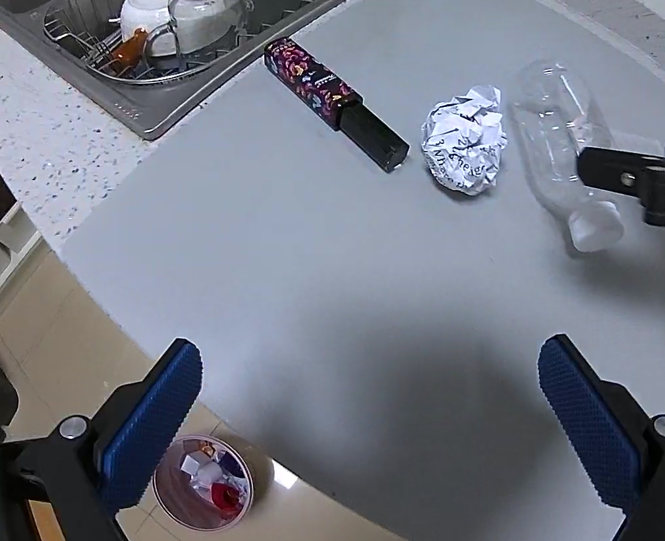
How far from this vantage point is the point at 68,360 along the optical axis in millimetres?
962

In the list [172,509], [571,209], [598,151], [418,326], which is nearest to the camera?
[598,151]

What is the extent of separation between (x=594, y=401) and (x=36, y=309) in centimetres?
136.2

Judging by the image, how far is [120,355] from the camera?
983 millimetres

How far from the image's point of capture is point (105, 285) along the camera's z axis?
0.198 meters

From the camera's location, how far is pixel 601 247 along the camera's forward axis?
0.650 feet

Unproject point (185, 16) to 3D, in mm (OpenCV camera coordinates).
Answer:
(-143, -229, 303)

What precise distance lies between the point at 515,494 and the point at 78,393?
112.8cm

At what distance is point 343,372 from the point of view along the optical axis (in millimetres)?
188

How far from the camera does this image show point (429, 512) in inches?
6.38

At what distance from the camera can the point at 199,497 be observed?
0.801 m

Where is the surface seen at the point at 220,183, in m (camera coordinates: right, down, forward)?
(-0.066, -0.050, 0.226)

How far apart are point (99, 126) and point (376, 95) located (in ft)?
0.661

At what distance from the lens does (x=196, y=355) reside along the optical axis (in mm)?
107

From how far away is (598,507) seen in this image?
158 mm

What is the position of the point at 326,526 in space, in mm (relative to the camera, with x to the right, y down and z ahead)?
(-27, 626, 843)

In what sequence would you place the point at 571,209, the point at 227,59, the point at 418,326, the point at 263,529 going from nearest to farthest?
the point at 418,326, the point at 571,209, the point at 227,59, the point at 263,529

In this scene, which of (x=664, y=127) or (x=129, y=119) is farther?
(x=664, y=127)

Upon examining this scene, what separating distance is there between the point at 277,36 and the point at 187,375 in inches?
10.84

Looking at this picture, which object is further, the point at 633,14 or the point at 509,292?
the point at 633,14

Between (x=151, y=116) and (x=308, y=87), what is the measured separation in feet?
0.352

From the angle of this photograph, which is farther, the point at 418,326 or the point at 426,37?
the point at 426,37

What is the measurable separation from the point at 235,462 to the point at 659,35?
1.099m
